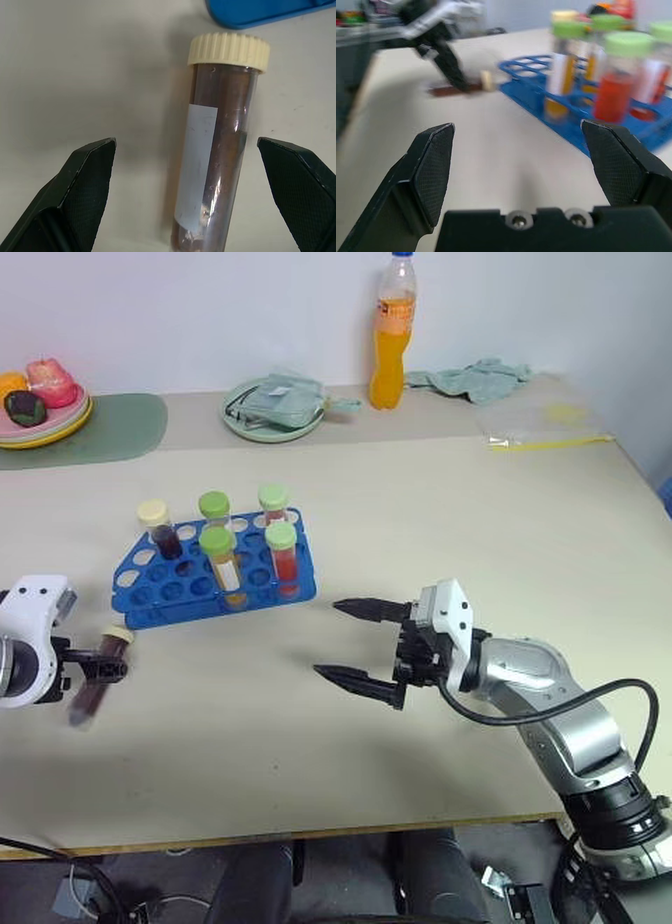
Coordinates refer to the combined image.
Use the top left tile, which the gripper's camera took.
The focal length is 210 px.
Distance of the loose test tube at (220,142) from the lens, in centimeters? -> ~9.3 cm
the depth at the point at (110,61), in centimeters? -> ~11.1 cm
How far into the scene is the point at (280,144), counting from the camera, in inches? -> ~3.3 in
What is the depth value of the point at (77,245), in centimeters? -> ~6.2 cm
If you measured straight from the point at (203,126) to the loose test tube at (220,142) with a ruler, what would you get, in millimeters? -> ~10 mm
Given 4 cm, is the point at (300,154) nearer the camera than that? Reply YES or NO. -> NO
